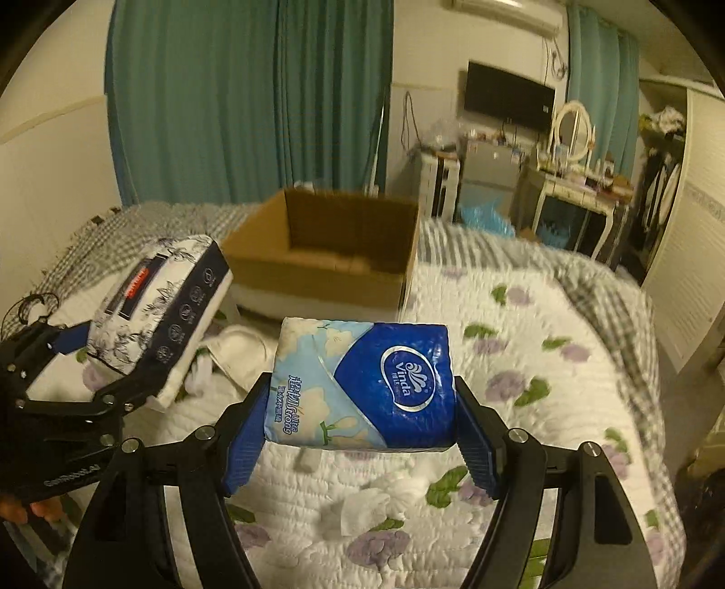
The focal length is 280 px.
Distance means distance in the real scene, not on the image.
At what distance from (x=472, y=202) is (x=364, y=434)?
1.941 m

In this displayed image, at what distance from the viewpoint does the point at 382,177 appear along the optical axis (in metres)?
2.099

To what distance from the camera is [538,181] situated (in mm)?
1573

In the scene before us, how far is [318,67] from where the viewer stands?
1.600 meters

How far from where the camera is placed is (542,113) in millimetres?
1430

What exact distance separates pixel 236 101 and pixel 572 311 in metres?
1.985

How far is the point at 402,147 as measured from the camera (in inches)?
75.60

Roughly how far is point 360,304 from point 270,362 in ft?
0.404

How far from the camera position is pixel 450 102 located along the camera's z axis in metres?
1.613

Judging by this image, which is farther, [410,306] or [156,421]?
[410,306]

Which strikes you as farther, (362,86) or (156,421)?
(362,86)

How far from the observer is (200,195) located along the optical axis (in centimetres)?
127.8

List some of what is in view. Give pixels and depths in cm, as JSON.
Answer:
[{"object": "cardboard box", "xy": [326, 245], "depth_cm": 46.6}]

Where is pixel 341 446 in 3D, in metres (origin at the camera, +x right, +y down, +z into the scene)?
(-0.007, 0.052, 0.092)

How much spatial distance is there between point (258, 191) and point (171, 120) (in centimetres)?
103.2

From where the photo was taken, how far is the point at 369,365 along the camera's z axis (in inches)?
3.99

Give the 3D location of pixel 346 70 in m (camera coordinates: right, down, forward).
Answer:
(-0.117, -1.802, 1.599)

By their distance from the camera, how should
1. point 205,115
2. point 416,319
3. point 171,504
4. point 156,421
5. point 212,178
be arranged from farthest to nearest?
point 212,178 > point 205,115 > point 416,319 > point 156,421 > point 171,504
